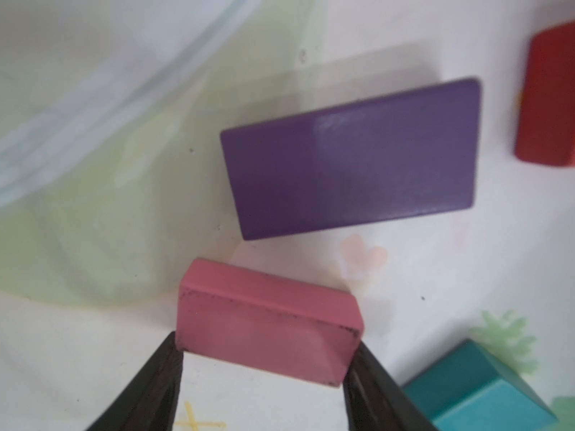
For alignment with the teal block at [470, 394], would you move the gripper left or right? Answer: Right
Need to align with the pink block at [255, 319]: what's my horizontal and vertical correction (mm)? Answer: Left by 3 mm, up by 25 mm
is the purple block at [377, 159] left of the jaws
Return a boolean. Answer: False
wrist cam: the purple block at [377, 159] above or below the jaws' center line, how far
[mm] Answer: Up by 71 mm
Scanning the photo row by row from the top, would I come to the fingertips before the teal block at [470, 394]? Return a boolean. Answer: True
